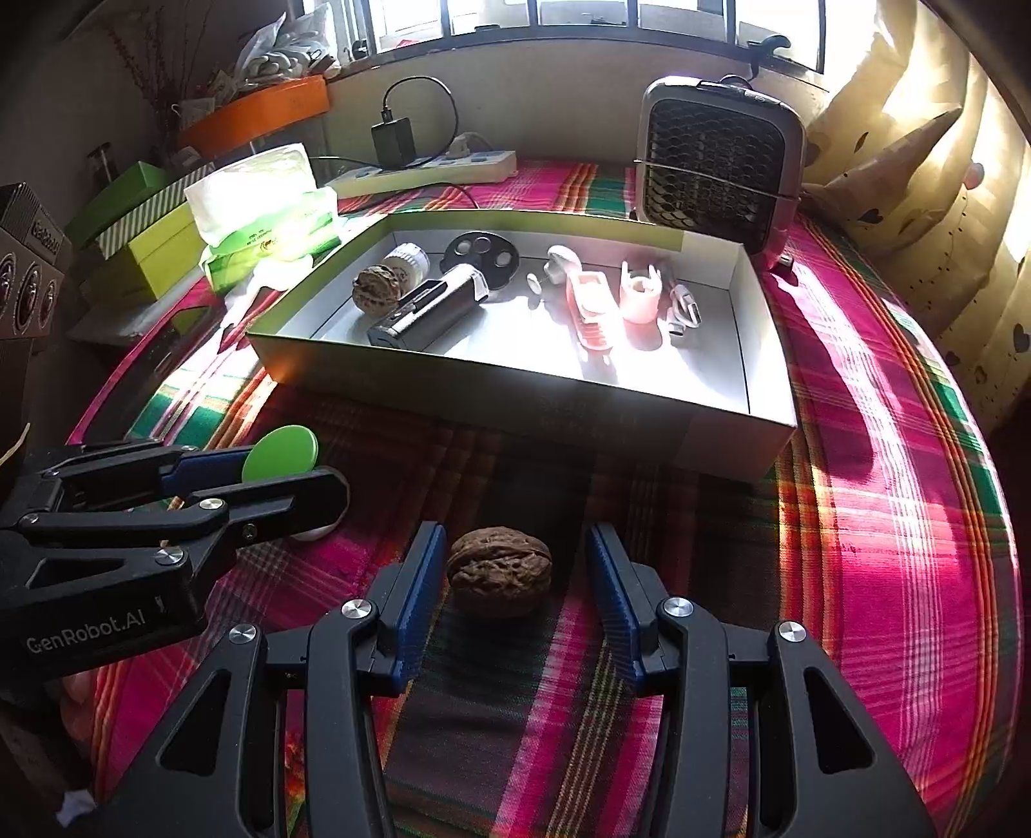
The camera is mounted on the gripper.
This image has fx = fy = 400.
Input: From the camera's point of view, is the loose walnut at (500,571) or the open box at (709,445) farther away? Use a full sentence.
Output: Seen from the camera, of the open box at (709,445) and the loose walnut at (500,571) the further one is the open box.
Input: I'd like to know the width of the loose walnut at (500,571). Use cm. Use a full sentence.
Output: The loose walnut at (500,571) has a width of 2.9 cm.
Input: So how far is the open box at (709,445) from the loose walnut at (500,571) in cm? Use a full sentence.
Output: The distance separating the open box at (709,445) and the loose walnut at (500,571) is roughly 8.2 cm.
